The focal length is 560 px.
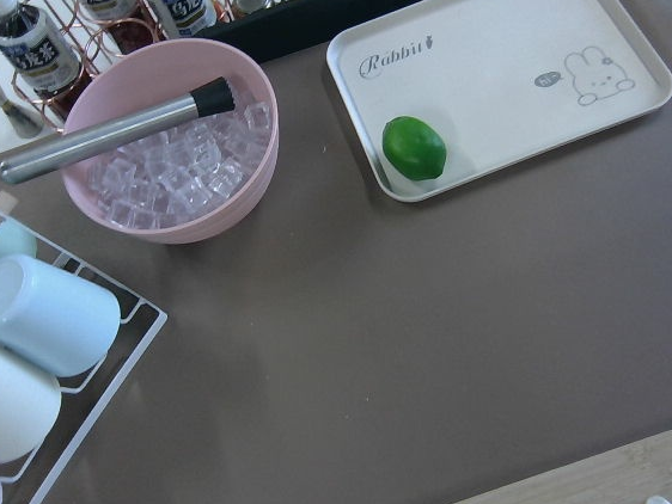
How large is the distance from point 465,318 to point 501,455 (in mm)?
117

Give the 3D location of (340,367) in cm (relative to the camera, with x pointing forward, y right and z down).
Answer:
(49.0, 0.4, 10.2)

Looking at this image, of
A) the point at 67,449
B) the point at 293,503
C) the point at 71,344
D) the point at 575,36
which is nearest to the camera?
the point at 71,344

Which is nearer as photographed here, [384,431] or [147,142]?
[384,431]

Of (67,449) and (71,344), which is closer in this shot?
(71,344)

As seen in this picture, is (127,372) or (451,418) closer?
(451,418)

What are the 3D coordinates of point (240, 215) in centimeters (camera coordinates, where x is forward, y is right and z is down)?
(49.5, -8.4, -3.2)

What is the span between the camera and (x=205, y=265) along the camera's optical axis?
0.547m

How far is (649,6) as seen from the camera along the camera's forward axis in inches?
23.06

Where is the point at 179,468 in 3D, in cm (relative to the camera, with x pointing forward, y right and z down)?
(47.6, -13.3, 18.6)

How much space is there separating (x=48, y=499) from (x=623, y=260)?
21.46 inches

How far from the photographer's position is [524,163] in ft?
1.768

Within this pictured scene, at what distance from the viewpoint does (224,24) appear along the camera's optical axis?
58.4cm

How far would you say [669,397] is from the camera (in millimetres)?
441

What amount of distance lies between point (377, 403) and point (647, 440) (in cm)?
21.2

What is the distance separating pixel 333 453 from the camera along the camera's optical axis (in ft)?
1.517

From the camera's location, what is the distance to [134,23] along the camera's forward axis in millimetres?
588

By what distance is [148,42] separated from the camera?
60.9 centimetres

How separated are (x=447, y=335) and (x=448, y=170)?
164 mm

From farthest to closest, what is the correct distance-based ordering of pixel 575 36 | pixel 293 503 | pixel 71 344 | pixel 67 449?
pixel 575 36
pixel 67 449
pixel 293 503
pixel 71 344

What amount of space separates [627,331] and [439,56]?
1.097 ft

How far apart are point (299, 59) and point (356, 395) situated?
14.79 inches

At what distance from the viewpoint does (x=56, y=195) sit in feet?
1.984
